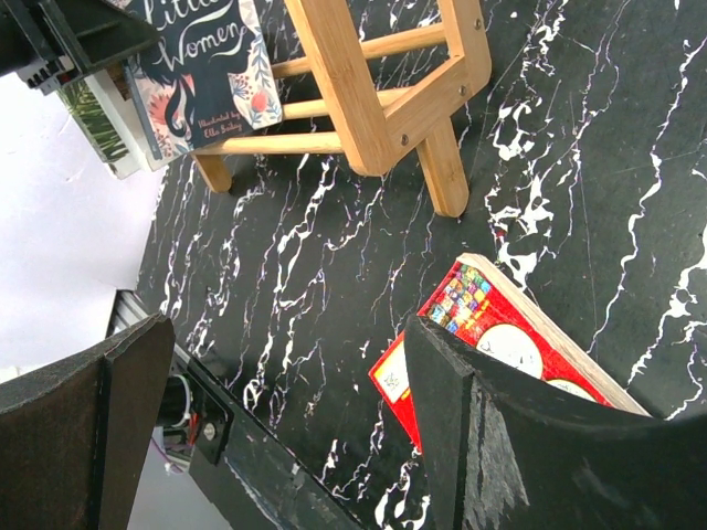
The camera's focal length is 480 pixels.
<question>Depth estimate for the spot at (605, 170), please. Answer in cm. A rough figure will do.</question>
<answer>It's roughly 31 cm from the lens.</answer>
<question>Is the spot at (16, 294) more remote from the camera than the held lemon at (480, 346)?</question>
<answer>I can't spot any held lemon.</answer>
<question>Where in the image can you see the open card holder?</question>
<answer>I don't see the open card holder anywhere in the frame.</answer>
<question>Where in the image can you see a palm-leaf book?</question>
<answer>(101, 123)</answer>
